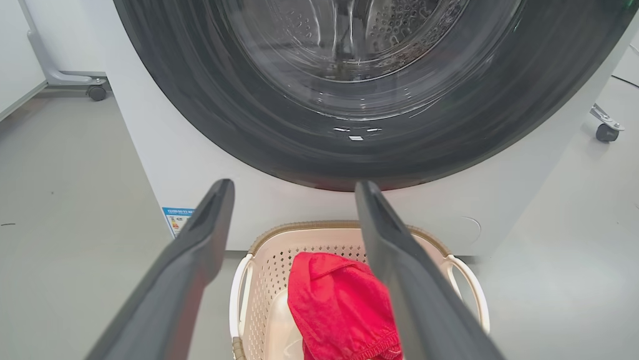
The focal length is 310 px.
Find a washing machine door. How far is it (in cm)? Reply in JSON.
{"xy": [337, 160], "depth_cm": 38.0}
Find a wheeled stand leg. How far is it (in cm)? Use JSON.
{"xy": [97, 90], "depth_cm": 110.8}
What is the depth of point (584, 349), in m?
0.461
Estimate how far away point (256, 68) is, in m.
0.364
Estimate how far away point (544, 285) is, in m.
0.550
